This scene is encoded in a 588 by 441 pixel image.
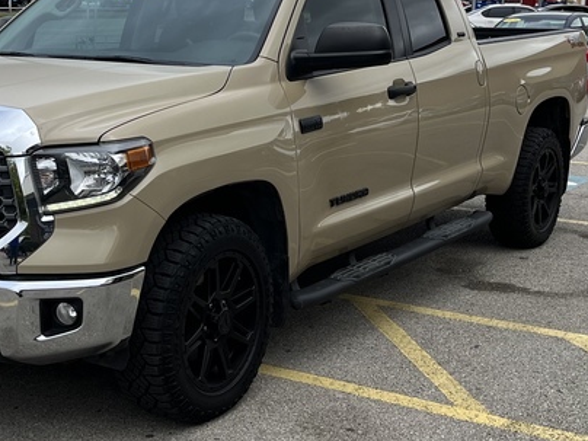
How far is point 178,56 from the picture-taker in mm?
4731

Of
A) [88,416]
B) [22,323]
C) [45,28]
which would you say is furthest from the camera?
[45,28]

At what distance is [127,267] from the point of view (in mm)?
3859

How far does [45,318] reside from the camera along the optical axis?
12.3 ft

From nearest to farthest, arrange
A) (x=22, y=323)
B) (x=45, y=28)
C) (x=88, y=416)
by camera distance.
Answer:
1. (x=22, y=323)
2. (x=88, y=416)
3. (x=45, y=28)

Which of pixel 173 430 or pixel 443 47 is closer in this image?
pixel 173 430

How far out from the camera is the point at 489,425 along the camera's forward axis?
4.47 meters

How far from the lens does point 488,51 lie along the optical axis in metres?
6.63

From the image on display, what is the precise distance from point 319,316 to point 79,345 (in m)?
2.32

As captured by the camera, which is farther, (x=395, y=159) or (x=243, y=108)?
(x=395, y=159)

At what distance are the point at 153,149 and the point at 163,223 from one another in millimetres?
289

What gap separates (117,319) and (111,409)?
784mm

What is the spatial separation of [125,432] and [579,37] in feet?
17.0

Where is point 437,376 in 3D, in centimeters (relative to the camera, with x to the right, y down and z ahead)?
(67, 73, 503)

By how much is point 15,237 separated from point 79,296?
0.31 m

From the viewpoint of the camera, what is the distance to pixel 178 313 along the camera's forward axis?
4.01 meters

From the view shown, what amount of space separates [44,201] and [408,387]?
200cm

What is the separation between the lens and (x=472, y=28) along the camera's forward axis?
6834mm

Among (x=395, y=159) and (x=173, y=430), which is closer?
(x=173, y=430)

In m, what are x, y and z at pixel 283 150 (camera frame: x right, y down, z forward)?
(-0.05, -0.30, 4.54)

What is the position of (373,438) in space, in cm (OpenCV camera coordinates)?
(32, 88, 431)

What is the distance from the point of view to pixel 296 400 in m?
4.67

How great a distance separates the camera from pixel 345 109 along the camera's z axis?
4959mm
